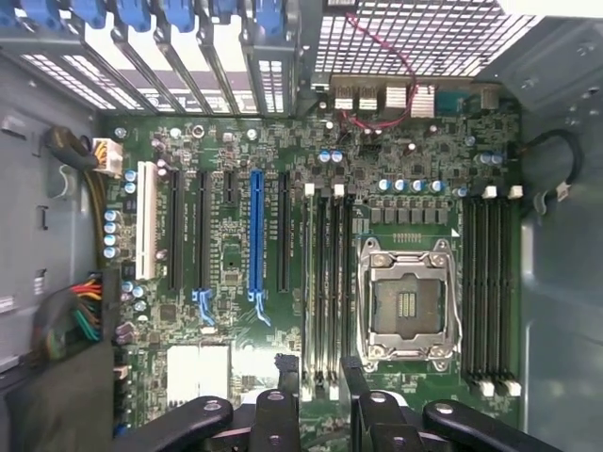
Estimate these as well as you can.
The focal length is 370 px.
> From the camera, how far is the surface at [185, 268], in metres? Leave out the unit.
0.284
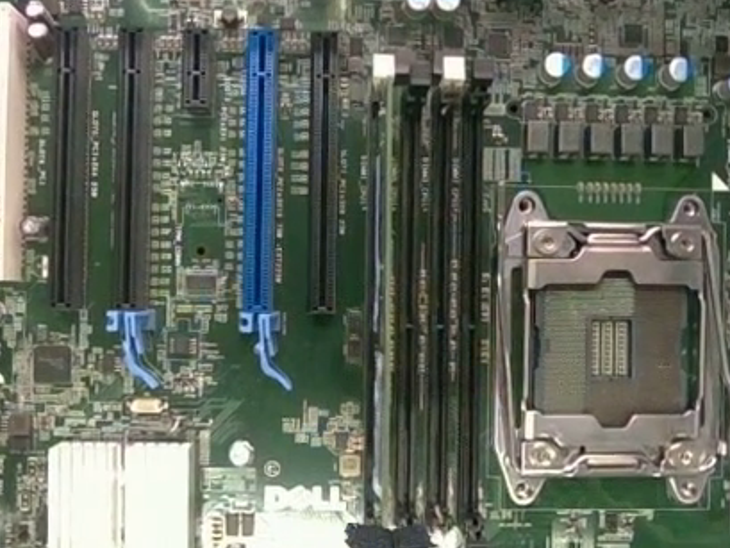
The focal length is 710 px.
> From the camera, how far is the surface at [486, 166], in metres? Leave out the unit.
0.237
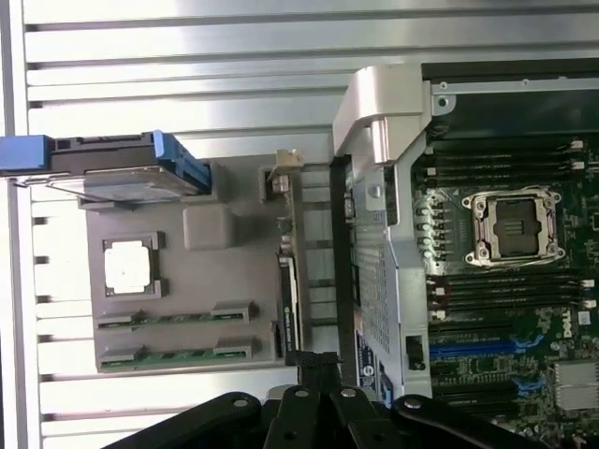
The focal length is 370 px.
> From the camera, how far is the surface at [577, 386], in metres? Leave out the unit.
0.358
